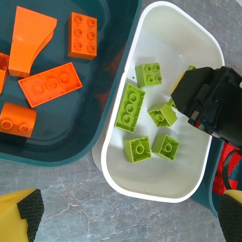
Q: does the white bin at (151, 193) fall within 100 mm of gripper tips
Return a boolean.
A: false
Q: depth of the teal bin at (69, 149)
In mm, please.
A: 226
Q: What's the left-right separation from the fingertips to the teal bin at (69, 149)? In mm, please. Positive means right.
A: -69
